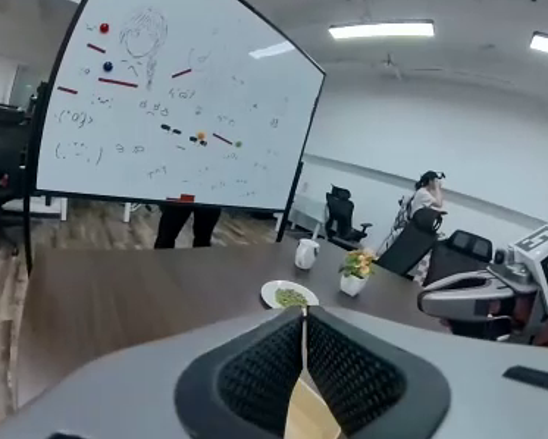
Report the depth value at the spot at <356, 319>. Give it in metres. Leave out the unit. 0.099
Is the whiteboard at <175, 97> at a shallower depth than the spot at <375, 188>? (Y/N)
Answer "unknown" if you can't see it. Y.
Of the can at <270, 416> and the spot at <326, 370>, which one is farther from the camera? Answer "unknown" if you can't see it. unknown
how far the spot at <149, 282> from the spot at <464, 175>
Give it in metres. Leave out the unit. 3.486
